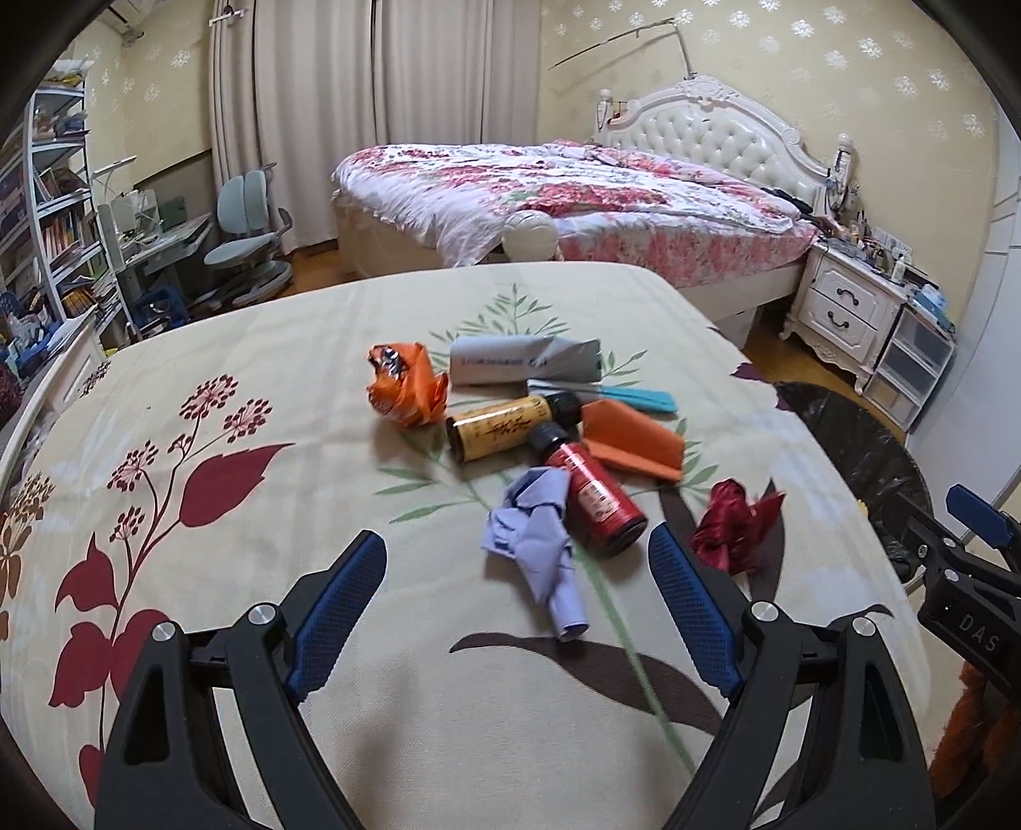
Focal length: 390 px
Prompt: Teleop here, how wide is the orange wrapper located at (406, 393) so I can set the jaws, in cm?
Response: about 4.0 centimeters

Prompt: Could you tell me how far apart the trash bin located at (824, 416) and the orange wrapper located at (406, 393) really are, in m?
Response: about 0.490 meters

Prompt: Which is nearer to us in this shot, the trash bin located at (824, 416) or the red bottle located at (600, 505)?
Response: the red bottle

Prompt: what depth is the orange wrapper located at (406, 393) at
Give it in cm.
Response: about 18.9 centimeters

